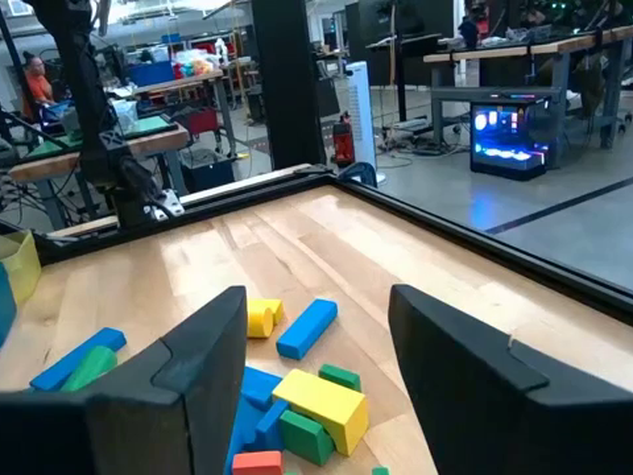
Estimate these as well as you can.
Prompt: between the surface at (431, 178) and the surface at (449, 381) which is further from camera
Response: The farther one is the surface at (431, 178).

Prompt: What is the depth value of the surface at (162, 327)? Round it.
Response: 0.5 metres.

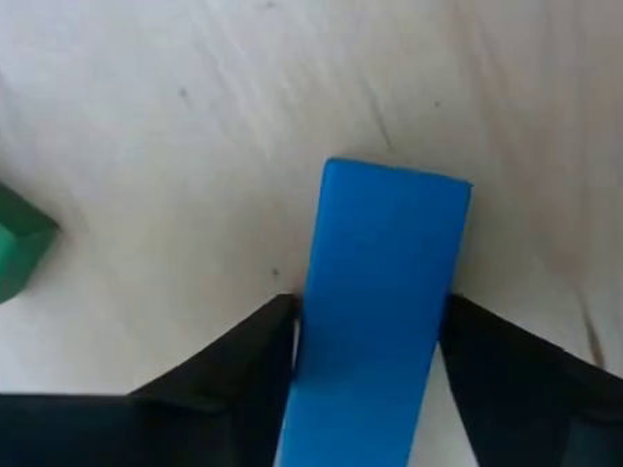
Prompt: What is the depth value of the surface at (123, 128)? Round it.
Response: 0.1 metres.

